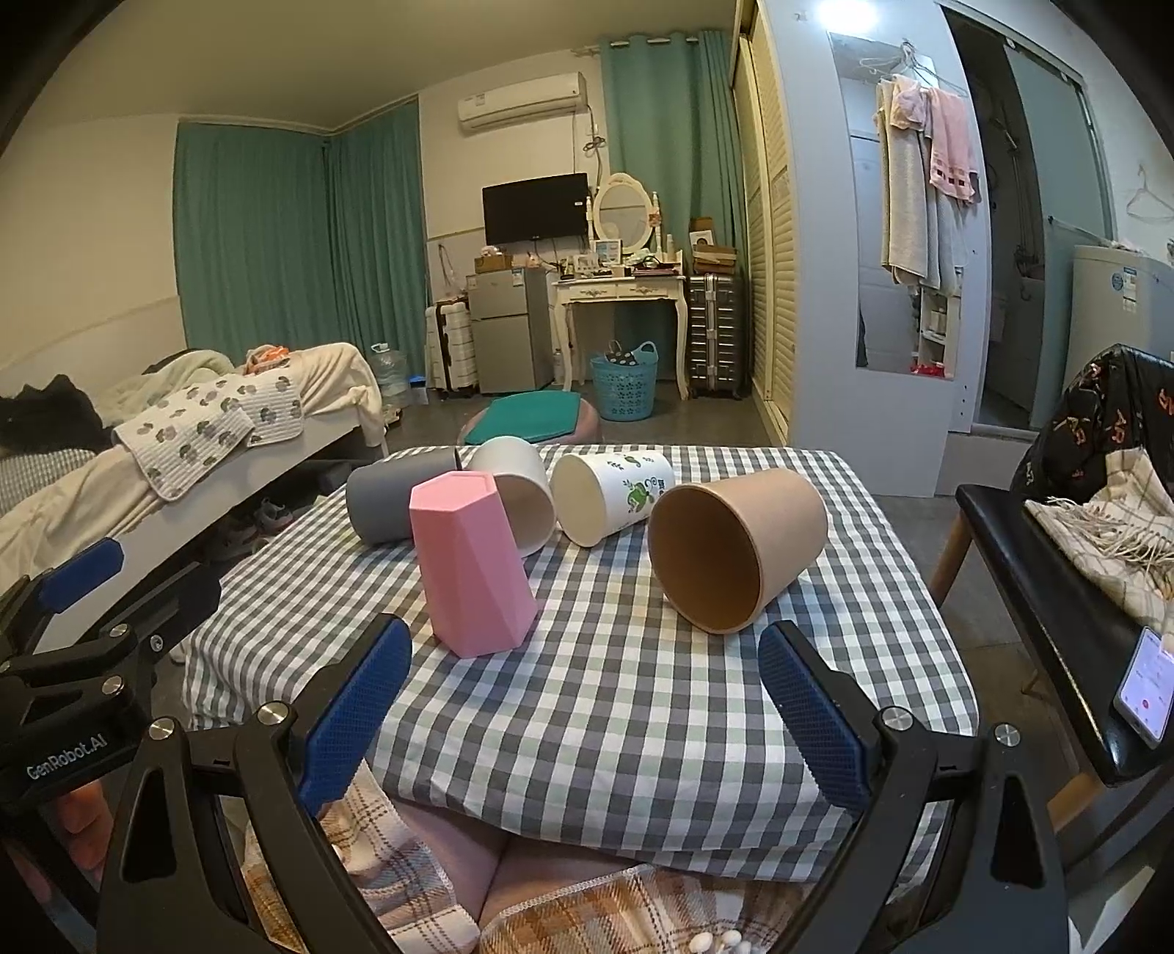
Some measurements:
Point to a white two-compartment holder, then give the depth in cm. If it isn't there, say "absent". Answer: absent
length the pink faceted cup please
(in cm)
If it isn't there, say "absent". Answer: 10.5 cm
